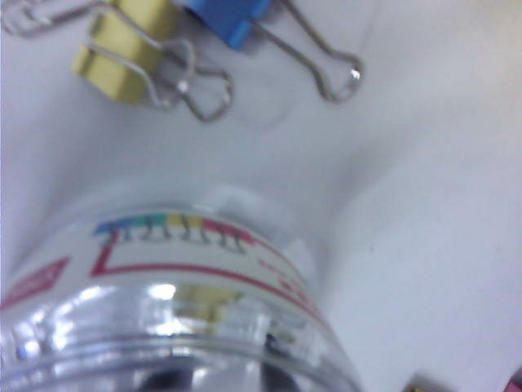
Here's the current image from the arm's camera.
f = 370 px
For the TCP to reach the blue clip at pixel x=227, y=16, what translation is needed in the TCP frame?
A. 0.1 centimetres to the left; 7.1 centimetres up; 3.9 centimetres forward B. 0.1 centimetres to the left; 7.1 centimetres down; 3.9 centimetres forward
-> A
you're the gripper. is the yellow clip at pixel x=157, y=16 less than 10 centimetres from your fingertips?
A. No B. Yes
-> B
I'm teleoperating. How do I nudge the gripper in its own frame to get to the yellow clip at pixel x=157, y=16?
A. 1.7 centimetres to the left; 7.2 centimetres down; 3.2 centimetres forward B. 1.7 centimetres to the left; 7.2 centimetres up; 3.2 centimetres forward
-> B
